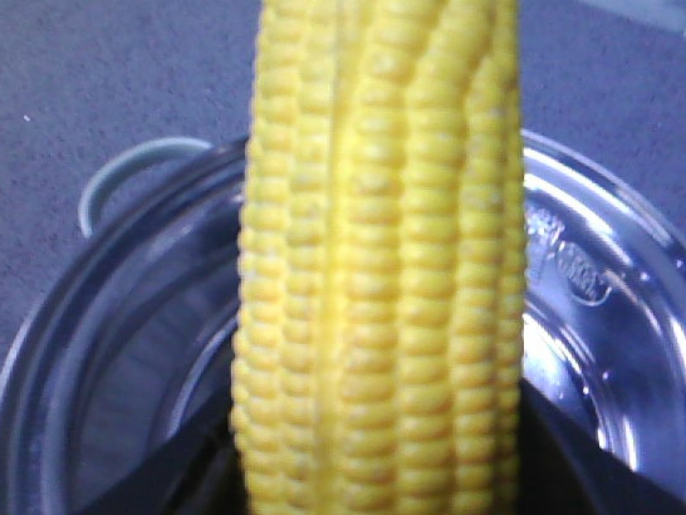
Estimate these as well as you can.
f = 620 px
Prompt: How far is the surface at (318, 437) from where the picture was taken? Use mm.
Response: 80 millimetres

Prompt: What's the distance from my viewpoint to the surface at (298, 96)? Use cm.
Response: 8.4 centimetres

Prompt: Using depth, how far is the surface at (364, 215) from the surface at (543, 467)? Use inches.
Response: 1.6 inches

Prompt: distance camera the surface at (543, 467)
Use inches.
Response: 3.2 inches

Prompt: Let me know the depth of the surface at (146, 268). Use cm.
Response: 24.7 centimetres

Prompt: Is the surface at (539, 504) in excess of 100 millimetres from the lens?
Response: no

